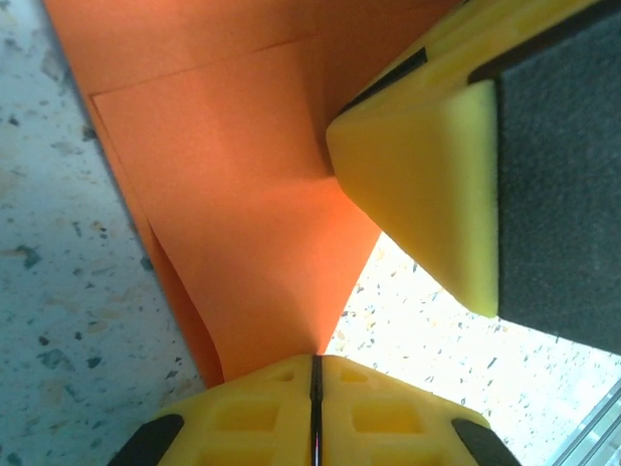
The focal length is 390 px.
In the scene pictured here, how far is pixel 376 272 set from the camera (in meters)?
0.099

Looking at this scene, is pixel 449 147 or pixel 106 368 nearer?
pixel 449 147

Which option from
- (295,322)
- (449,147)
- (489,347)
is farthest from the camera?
(489,347)

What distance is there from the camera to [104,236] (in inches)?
2.48

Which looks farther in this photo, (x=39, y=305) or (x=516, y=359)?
(x=516, y=359)

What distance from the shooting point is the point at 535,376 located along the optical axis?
0.551 feet

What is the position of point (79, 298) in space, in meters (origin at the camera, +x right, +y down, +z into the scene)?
(-0.038, 0.011, 0.063)

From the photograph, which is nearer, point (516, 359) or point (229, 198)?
point (229, 198)

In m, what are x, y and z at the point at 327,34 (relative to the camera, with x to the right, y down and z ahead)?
(0.003, -0.038, 0.074)

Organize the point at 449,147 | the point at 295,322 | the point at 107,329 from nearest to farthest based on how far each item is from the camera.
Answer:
the point at 449,147 < the point at 107,329 < the point at 295,322

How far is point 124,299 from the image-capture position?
6.7cm

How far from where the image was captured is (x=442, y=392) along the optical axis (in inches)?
5.14

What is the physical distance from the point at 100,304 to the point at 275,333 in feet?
0.118

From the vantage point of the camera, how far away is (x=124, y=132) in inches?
2.37

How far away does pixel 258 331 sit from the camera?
0.083 m

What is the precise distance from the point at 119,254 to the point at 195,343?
2.3 cm

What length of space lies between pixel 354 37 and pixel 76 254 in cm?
6.4

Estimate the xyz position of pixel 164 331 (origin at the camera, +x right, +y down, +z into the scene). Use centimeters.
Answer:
(-2.7, 1.8, 7.3)

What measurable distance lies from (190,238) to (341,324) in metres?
0.045

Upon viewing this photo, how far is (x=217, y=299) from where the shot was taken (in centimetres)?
7.6

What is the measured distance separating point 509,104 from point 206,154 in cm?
4.8

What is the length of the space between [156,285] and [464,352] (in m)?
0.105

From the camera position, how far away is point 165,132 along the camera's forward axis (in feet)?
0.208
